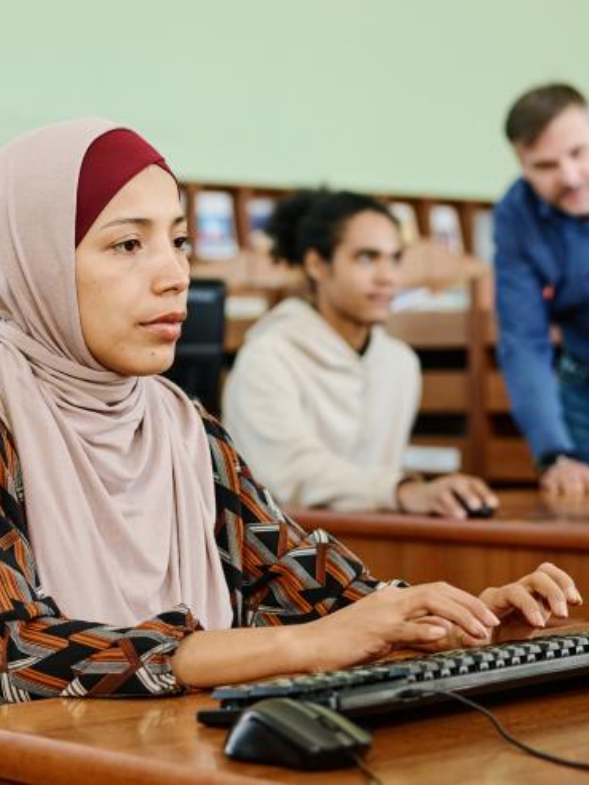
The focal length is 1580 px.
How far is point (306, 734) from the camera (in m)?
0.946
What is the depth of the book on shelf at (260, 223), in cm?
720.7
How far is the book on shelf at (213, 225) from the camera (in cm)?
714.5
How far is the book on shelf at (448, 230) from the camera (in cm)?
803.1
